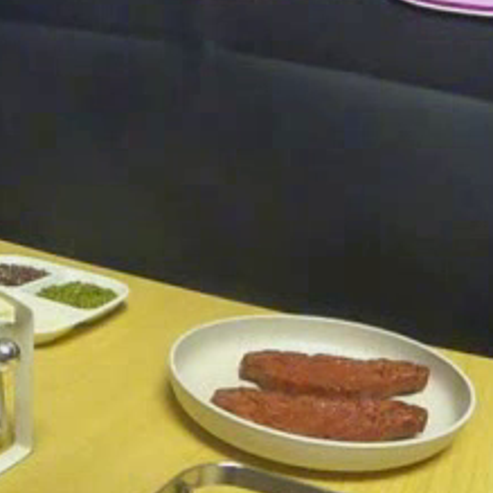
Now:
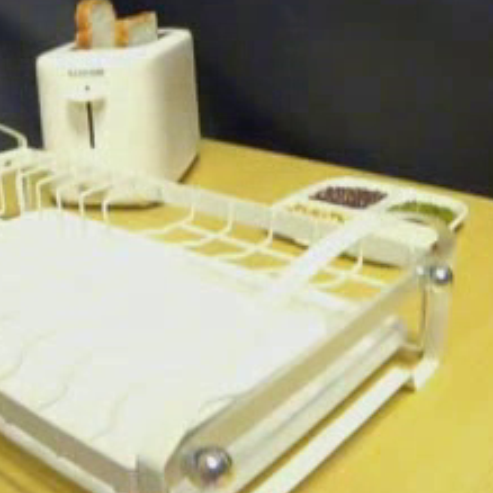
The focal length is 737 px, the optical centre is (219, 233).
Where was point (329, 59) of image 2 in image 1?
[16, 129]
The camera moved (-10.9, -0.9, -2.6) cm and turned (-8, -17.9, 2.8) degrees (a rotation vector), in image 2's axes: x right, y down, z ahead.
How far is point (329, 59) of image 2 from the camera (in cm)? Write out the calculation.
Match in image 1: (16, 129)
Lens distortion: too large to triangulate
Estimated depth ≈ 80.6 cm
